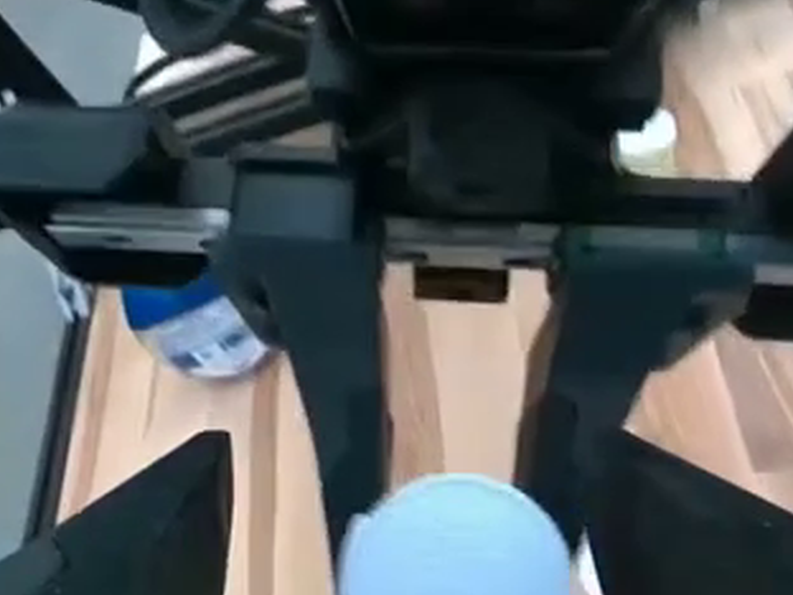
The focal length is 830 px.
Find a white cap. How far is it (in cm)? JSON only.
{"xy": [453, 586], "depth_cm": 9.8}
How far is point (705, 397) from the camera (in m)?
0.363
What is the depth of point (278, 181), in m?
0.150
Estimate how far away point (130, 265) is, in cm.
19.2
